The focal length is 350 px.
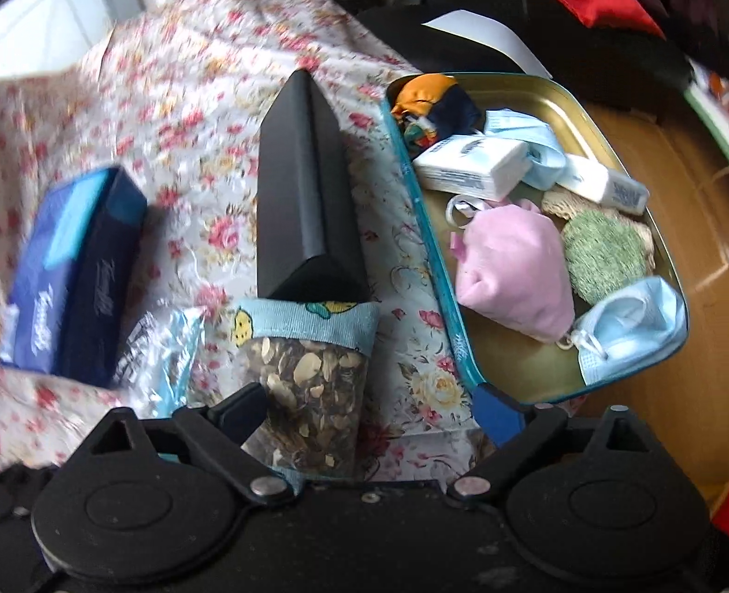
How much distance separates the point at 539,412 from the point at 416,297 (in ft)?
0.405

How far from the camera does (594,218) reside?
0.174m

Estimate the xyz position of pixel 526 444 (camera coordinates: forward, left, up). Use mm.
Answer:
(73, -40, -36)

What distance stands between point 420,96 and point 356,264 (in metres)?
0.161

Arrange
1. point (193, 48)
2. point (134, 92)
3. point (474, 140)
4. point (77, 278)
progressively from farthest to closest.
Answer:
point (193, 48) > point (134, 92) > point (474, 140) > point (77, 278)

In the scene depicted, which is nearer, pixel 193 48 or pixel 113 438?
pixel 113 438

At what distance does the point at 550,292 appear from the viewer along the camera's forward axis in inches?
6.62

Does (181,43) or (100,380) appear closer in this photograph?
(100,380)

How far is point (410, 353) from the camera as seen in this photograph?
7.47 inches

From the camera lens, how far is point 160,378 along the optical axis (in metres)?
0.167

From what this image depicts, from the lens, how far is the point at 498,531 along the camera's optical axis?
0.047 metres

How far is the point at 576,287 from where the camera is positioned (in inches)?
7.17

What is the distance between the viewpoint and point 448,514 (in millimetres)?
53

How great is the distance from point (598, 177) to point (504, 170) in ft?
0.234

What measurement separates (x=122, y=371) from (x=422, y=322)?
194mm

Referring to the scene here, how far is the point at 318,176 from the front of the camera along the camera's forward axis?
159 millimetres

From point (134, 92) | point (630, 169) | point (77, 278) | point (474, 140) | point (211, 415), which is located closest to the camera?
point (211, 415)

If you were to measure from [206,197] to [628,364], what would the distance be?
0.300 metres

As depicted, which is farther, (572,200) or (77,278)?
(572,200)

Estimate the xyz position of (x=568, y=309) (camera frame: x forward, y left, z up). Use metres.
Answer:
(0.174, -0.116, -0.007)

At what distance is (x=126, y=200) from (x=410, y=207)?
20.6 centimetres

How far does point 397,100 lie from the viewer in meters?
0.261

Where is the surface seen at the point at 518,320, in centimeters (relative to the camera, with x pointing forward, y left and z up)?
(17.4, -8.3, -1.3)
